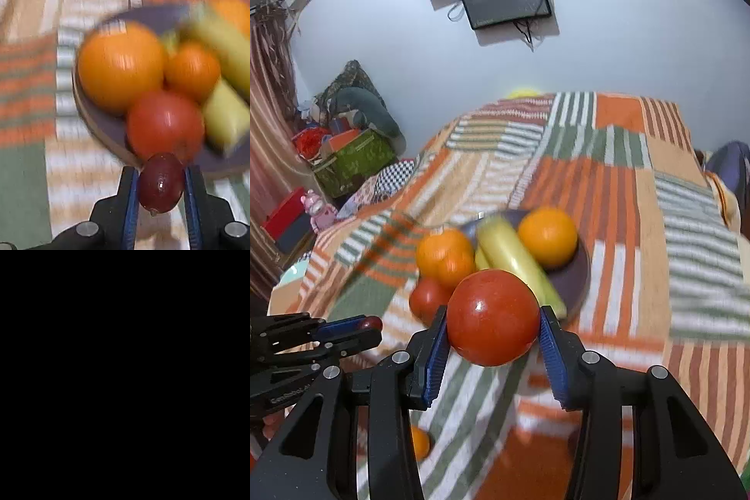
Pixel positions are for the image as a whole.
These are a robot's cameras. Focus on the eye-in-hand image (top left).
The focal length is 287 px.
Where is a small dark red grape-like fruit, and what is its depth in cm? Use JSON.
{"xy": [162, 184], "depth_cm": 11.2}
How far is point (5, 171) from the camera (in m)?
0.173
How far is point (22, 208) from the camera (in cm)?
16.0
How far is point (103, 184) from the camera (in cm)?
18.3
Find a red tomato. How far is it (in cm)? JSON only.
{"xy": [165, 125], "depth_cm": 16.8}
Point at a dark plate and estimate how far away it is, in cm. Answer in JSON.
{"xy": [102, 124], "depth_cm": 19.8}
